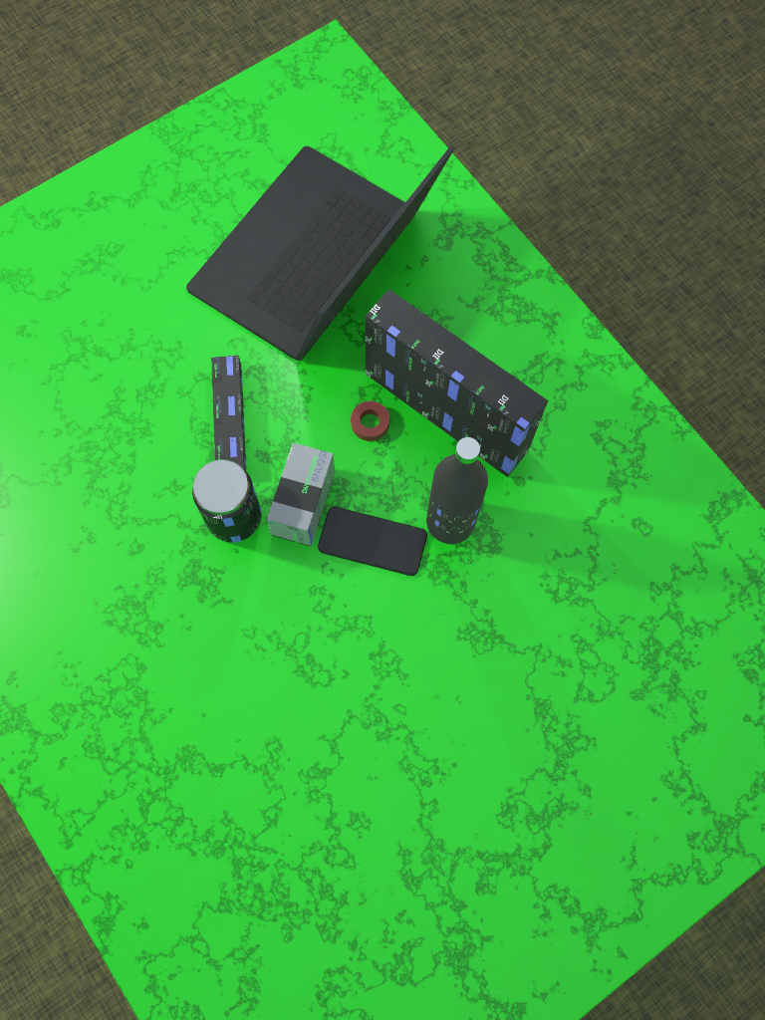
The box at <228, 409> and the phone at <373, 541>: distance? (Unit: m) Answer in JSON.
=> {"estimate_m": 0.31}
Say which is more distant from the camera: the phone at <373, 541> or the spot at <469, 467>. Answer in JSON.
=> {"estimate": "phone at <373, 541>"}
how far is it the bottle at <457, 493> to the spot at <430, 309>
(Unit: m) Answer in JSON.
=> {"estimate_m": 0.45}
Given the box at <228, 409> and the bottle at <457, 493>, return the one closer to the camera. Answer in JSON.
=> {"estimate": "bottle"}
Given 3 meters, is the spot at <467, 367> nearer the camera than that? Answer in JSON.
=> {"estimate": true}
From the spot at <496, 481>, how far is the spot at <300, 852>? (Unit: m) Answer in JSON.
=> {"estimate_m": 0.62}
